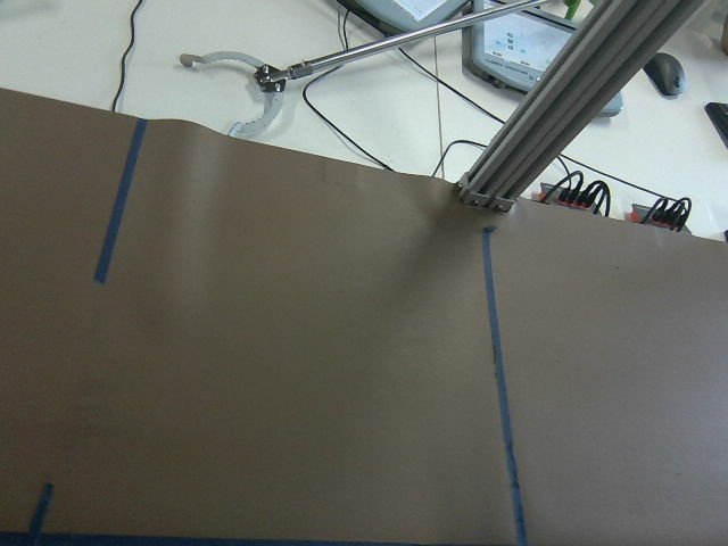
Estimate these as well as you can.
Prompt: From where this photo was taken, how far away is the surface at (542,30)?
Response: 1000 millimeters.

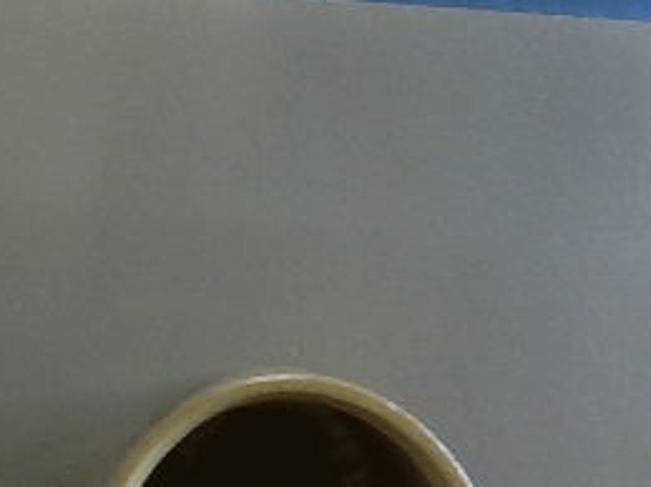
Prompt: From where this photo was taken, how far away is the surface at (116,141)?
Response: 371 millimeters.

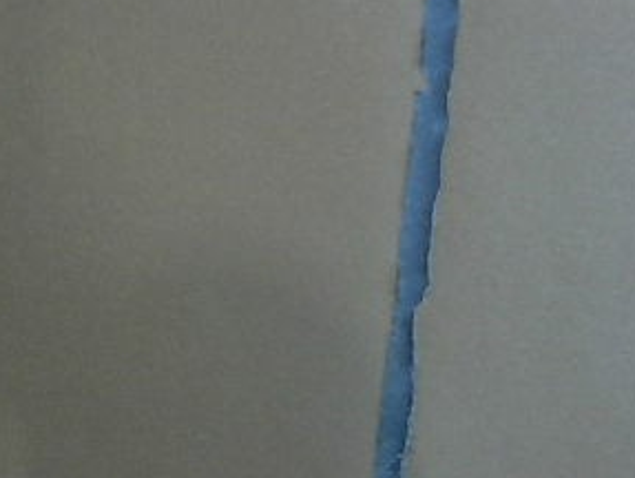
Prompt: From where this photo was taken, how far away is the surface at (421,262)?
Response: 287 millimeters.

